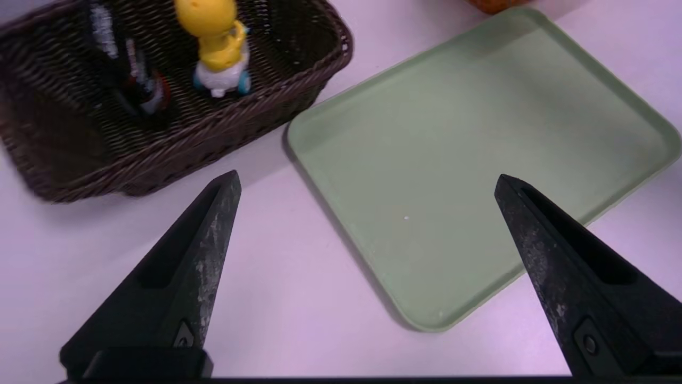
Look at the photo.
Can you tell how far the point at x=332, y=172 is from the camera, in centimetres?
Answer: 37.2 centimetres
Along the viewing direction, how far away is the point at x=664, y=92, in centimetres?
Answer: 41.6 centimetres
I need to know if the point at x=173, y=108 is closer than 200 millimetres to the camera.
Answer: no
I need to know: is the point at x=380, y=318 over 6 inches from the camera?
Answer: yes
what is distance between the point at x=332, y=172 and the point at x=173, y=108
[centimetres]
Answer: 19.9 centimetres
